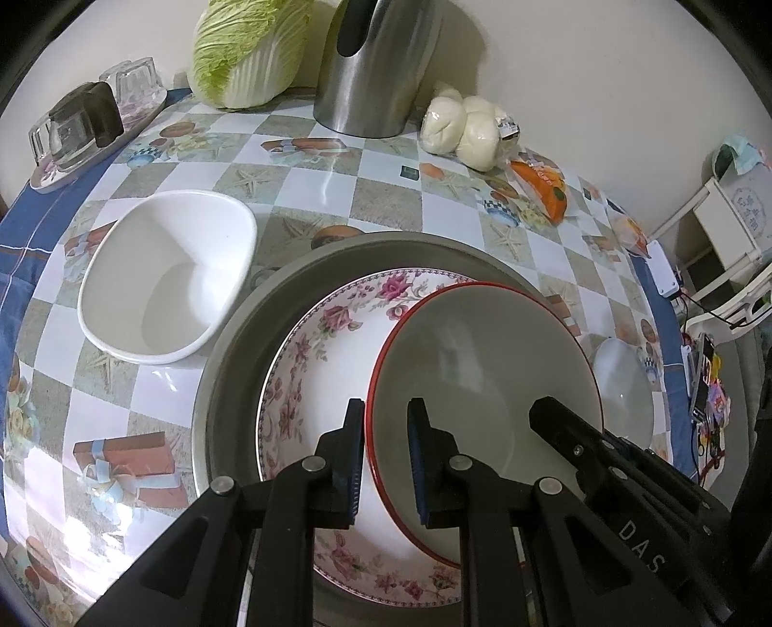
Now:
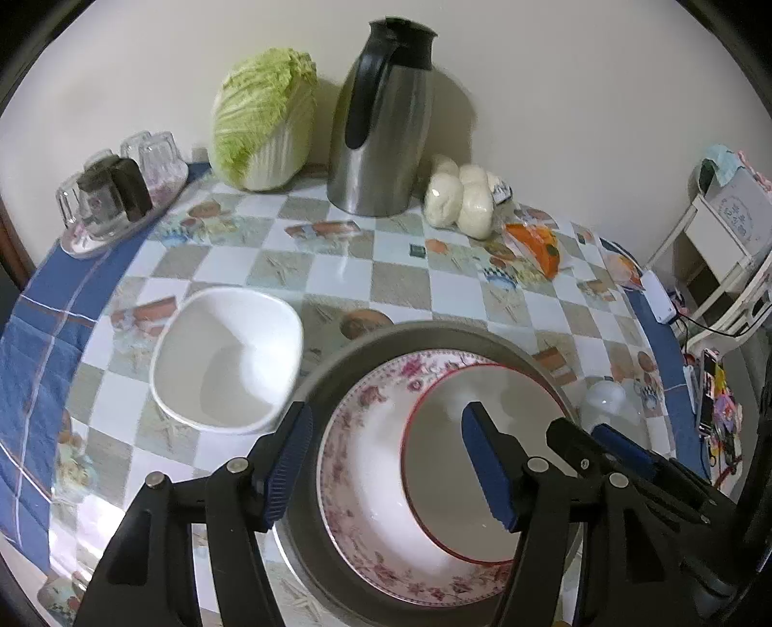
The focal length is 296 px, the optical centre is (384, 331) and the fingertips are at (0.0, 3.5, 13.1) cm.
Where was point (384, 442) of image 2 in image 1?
[352, 381]
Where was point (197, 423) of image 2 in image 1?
[130, 354]
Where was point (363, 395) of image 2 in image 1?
[327, 318]
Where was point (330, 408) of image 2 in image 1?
[284, 333]
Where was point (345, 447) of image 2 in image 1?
[299, 386]
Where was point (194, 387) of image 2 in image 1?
[135, 313]
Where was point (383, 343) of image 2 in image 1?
[359, 253]
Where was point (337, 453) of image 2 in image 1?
[288, 393]
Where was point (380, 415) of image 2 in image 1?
[350, 346]
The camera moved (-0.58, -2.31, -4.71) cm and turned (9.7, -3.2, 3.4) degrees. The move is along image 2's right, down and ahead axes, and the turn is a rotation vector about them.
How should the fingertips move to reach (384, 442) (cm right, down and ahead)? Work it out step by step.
Match in image 1: (352, 381)
Lens distortion: small
Without the rotation = (352, 381) rotated by (-9.7, 3.2, -3.4) degrees = (372, 436)
Shift in x = 372 - 384 = -12 px
Pixels from centre = 372 - 384 = -12 px
Depth = (focal length · move right - pixels from centre · move ahead) / shift = (296 · (-0.58) - (-12) · (-4.71)) / (-12) = (-171.68 - 56.52) / (-12) = -228.2 / (-12) = 19.0 cm
Right of the camera ≈ 0.0 cm
Down from the camera ≈ 7.5 cm
From the fingertips = (right, down, depth) - fingertips = (0.0, 7.5, 19.0) - (0.0, 3.5, 13.1) = (0.0, 4.0, 5.9) cm
Between the fingers? no
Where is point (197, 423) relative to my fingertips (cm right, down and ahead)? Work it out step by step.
Match in image 1: (130, 354)
Lens distortion: too large to triangulate
Depth by eye ≈ 14.8 cm
Right of the camera ≈ -11.4 cm
Down from the camera ≈ 5.6 cm
From the fingertips = (right, down, depth) - fingertips = (-11.4, 5.6, 14.8) - (0.0, 3.5, 13.1) = (-11.4, 2.1, 1.7) cm
Between the fingers? no
